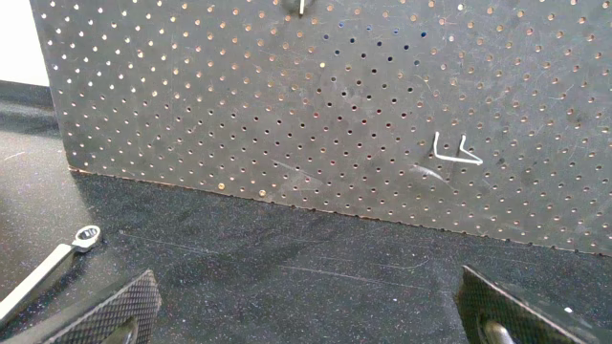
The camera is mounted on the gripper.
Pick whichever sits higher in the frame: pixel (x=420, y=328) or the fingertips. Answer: the fingertips
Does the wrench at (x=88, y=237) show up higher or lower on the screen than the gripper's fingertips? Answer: higher
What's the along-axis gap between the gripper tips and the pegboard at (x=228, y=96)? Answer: 26.4 centimetres
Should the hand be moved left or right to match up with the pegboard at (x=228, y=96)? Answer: left
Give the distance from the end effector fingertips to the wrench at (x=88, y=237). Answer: 29.9 centimetres
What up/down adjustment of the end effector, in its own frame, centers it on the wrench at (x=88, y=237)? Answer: down by 12.0 centimetres
